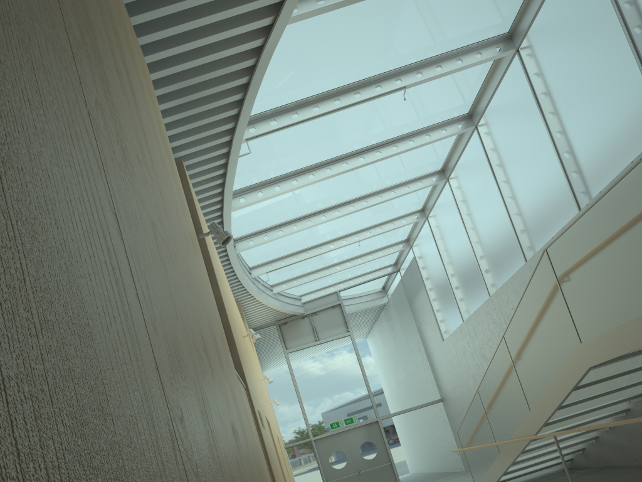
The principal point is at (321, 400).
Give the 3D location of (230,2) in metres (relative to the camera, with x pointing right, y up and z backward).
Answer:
(-0.79, 3.49, -4.67)

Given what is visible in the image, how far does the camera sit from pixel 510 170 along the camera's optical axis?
8399 millimetres

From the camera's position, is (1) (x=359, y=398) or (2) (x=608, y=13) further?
(1) (x=359, y=398)

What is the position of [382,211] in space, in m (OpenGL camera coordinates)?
(1.34, 4.14, -11.69)

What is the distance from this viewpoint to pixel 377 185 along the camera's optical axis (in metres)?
10.3

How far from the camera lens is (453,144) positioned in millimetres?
9827

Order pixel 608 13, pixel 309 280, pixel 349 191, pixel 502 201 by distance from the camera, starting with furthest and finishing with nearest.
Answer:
pixel 309 280
pixel 349 191
pixel 502 201
pixel 608 13

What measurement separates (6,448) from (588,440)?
348 inches

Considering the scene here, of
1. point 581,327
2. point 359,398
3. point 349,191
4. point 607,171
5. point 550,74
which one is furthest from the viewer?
point 359,398

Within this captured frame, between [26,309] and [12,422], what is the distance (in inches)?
5.4

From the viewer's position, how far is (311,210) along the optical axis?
10.3m

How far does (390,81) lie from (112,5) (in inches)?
231

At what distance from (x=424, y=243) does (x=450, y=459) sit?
19.6 ft

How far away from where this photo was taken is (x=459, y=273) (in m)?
11.5

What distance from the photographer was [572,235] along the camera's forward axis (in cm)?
480

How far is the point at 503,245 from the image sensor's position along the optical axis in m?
9.31

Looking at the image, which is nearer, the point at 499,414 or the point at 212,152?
the point at 212,152

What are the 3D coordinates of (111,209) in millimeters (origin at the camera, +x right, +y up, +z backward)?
(-396, 359, -1005)

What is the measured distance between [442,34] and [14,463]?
817 cm

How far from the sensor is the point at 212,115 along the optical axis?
5.93 m

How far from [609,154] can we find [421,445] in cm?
979

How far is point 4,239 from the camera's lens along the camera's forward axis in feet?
1.60

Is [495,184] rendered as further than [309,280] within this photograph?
No
